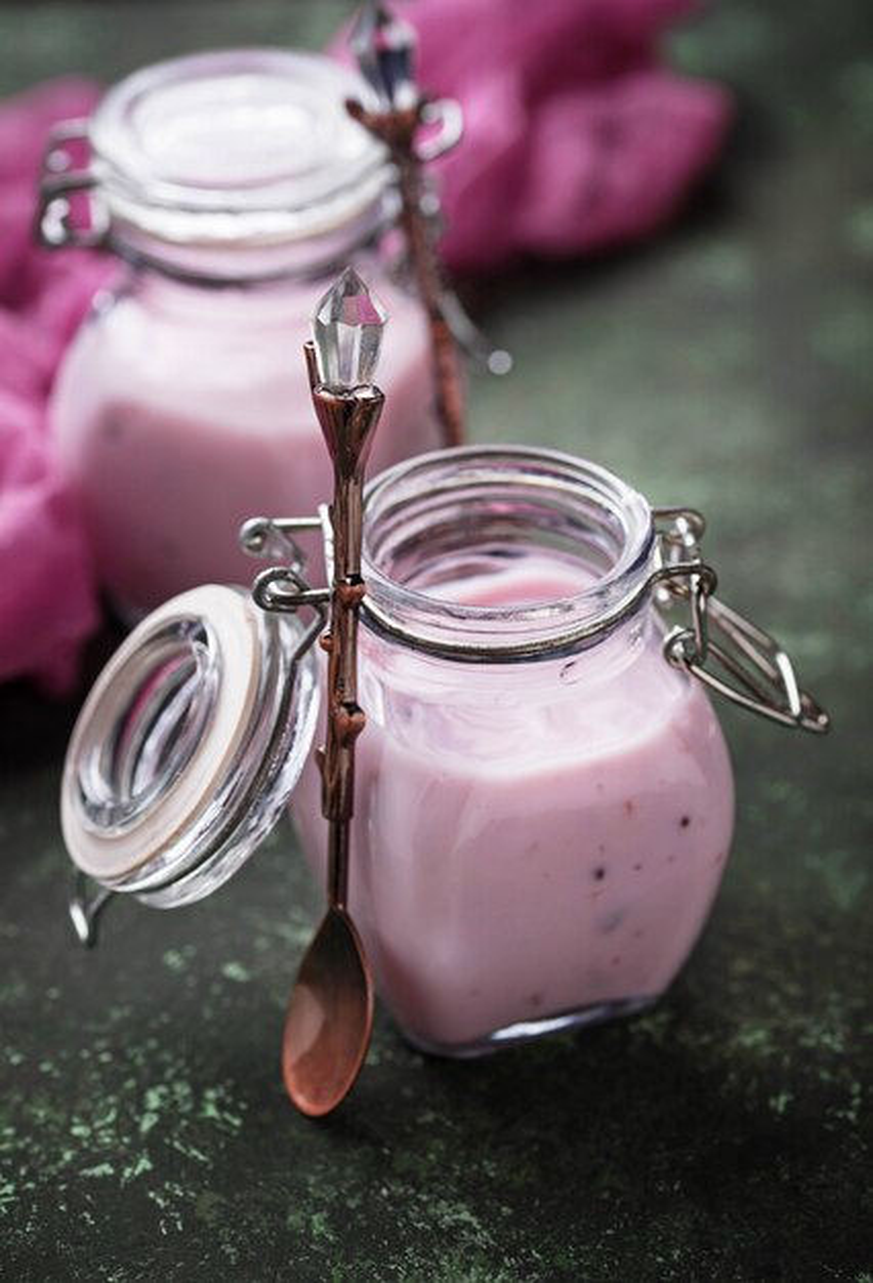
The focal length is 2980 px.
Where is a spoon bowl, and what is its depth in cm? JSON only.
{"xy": [328, 1017], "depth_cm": 52.6}
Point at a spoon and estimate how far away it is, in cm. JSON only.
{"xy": [339, 945], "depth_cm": 52.2}
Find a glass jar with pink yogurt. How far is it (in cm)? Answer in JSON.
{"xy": [455, 742], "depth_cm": 50.1}
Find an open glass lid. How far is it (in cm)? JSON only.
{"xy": [189, 745], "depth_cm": 51.1}
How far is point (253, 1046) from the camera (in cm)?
53.9
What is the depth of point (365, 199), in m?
0.61
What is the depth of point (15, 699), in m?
0.63
